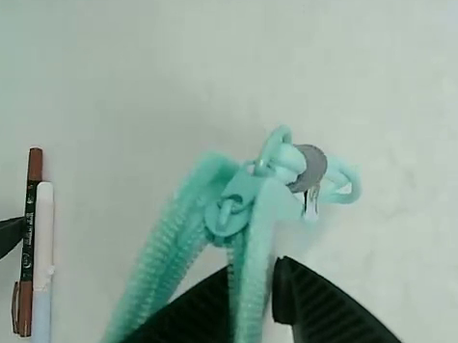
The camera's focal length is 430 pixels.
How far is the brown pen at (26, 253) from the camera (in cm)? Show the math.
Actual span: about 13.4 cm
Opposite edges: (20, 335), (34, 148)
Span in pixels = sqrt((34 - 20)^2 + (335 - 148)^2) = 188 px
Depth = focal length * actual span / span in pixels = 430 * 13.4 / 188 = 30.6 cm
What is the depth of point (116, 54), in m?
0.310
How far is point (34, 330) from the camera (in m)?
0.309
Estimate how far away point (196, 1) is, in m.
0.301
